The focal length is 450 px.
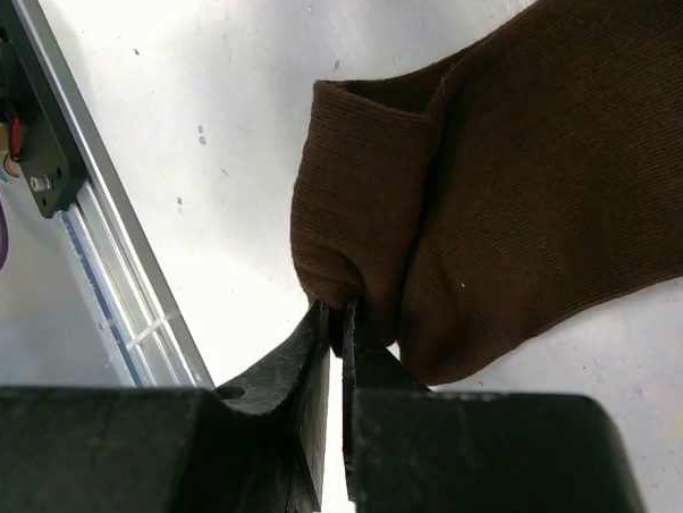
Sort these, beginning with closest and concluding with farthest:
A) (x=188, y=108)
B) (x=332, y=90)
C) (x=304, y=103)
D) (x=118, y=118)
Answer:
(x=332, y=90), (x=304, y=103), (x=188, y=108), (x=118, y=118)

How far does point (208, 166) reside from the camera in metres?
0.21

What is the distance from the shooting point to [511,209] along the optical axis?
0.12m

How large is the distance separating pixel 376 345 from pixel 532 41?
83 mm

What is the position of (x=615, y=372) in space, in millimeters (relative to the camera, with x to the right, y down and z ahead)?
(77, 33, 122)

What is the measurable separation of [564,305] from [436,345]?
0.04 m

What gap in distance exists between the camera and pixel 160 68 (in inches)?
8.58

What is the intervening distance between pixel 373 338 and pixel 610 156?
0.07m

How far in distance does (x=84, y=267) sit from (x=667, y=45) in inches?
13.27

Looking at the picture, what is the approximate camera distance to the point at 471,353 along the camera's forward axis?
133mm

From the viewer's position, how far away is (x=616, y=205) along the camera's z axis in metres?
0.10

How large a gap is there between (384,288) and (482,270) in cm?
2.9

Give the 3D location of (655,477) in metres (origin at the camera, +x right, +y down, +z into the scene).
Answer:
(0.089, 0.062, 0.122)

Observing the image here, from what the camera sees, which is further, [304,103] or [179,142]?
[179,142]

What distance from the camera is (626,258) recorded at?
0.343 ft

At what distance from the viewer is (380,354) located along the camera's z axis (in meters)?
0.10

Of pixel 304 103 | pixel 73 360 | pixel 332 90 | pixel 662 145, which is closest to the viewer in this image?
pixel 662 145

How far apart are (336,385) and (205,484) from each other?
4.7 centimetres

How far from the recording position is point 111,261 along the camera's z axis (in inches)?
11.52

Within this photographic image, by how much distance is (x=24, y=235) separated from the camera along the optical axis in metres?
0.38

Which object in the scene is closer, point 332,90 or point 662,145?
point 662,145

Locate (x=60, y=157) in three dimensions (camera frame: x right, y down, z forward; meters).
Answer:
(-0.177, -0.063, 0.285)

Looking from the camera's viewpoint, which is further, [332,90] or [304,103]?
[304,103]
